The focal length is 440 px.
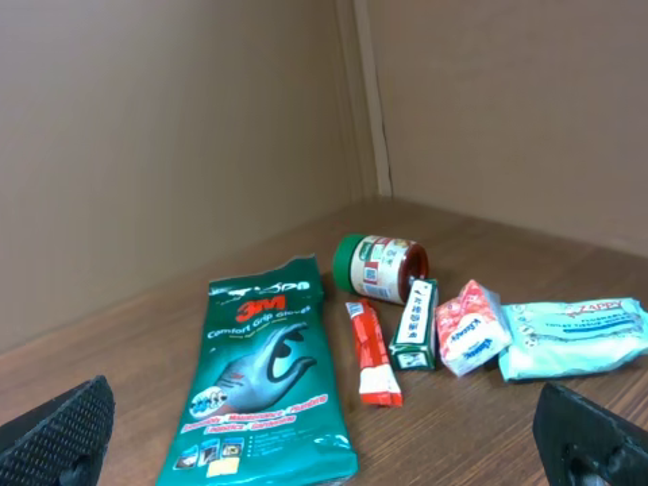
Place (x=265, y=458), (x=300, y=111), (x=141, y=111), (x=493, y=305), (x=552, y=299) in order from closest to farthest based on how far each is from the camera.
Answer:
(x=265, y=458) < (x=493, y=305) < (x=552, y=299) < (x=141, y=111) < (x=300, y=111)

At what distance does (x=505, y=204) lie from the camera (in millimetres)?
597

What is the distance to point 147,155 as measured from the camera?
580 millimetres

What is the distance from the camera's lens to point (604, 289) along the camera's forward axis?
16.78 inches

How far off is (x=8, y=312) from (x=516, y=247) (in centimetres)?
63.1

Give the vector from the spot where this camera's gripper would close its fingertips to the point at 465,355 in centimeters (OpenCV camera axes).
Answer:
(11.2, 5.5, 25.2)

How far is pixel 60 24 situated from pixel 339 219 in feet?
1.489

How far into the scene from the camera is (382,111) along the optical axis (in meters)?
0.734

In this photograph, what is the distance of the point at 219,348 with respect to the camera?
43.4cm

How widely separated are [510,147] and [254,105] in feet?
1.183

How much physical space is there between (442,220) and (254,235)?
0.291 m

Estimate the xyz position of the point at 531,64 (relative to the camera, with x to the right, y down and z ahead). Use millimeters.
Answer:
(238, -205, 498)

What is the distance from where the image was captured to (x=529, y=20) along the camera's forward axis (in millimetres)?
483

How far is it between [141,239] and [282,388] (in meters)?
0.344

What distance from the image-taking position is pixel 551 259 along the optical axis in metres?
0.494

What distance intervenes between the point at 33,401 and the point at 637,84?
2.212 ft

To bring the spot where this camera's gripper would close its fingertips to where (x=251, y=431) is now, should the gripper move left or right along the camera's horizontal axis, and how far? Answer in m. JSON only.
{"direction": "left", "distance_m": 0.054}

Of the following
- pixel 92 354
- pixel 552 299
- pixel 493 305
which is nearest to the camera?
pixel 493 305

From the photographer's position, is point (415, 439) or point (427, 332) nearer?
point (415, 439)

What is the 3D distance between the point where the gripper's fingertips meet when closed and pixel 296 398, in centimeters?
27.5

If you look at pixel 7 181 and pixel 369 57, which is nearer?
pixel 7 181

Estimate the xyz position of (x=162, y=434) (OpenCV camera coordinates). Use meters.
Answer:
(-0.135, 0.160, 0.364)

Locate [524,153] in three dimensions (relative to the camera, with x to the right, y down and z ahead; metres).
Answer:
(0.251, -0.112, 0.546)

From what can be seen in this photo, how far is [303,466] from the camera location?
0.292 metres

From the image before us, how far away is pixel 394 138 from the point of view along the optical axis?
73.3cm

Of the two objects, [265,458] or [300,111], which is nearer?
[265,458]

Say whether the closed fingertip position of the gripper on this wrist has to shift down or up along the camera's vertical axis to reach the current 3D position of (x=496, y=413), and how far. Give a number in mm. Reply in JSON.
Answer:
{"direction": "down", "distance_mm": 90}
